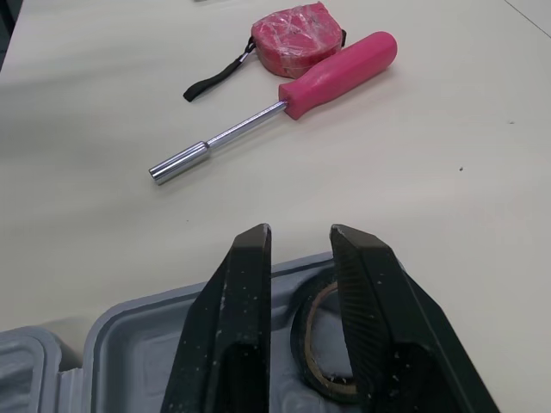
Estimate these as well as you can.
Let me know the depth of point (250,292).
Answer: Approximately 6.6 cm.
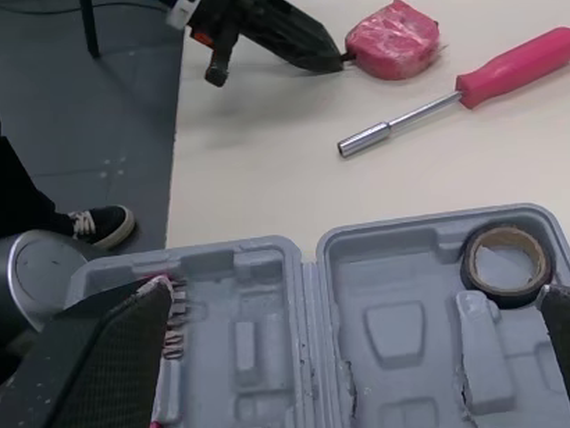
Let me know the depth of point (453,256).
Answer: Approximately 26.6 cm.
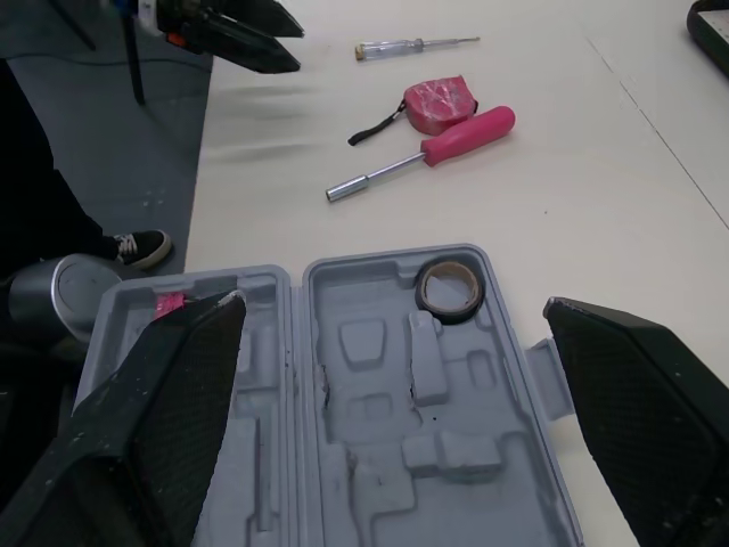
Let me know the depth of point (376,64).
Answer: Approximately 44.2 cm.
